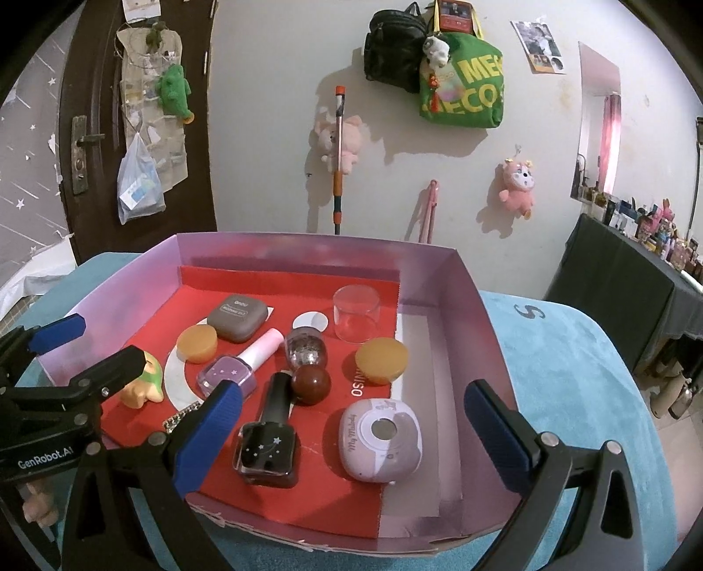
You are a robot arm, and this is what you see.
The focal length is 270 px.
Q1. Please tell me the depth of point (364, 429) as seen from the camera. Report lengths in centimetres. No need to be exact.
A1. 13 cm.

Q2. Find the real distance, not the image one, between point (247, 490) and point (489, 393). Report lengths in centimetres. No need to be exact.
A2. 13 cm.

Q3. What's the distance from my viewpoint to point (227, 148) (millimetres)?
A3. 1033 mm.

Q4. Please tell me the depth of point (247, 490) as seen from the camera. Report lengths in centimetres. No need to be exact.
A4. 12 cm.

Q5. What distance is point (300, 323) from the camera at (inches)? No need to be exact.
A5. 10 in.

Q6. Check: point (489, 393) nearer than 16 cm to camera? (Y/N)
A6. Y.

